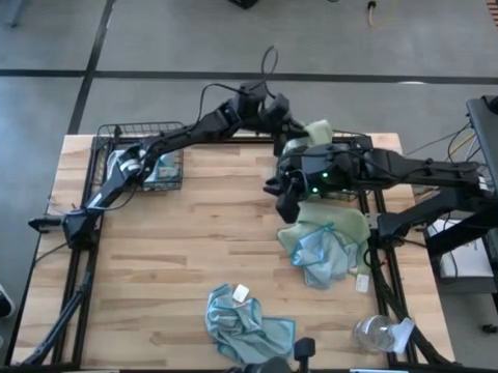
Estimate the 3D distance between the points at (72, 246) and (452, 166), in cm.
94.7
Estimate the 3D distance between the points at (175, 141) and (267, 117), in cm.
24.0
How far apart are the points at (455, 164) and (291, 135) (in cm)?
37.6
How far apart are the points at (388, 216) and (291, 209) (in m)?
0.398
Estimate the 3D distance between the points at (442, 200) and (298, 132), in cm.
36.9
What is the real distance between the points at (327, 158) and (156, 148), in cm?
39.3
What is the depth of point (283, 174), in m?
0.742
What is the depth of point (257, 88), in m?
0.793
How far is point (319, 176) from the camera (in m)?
0.664
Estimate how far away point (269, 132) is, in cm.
86.1
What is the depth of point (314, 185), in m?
0.673
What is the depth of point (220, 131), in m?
0.813
